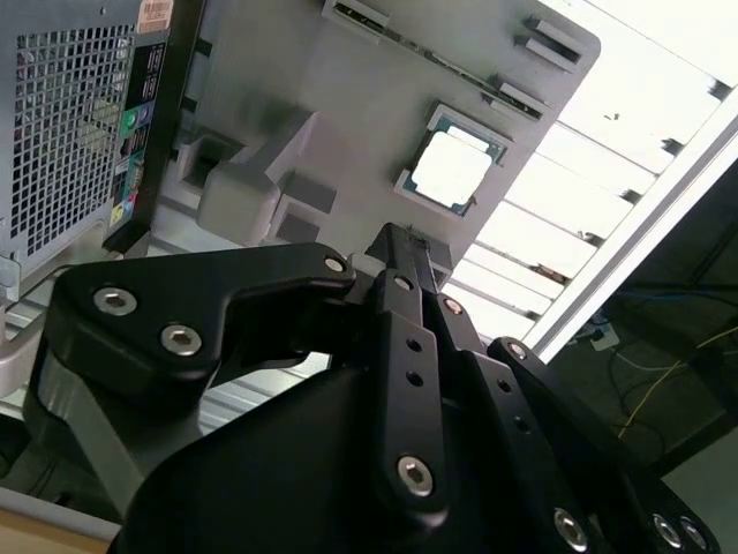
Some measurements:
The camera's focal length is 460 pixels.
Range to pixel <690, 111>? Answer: 29.3 cm
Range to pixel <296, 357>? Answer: 11.0 cm
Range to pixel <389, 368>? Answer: 8.1 cm
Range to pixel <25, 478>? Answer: 177.0 cm
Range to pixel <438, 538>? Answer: 6.2 cm
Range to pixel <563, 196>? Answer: 32.7 cm
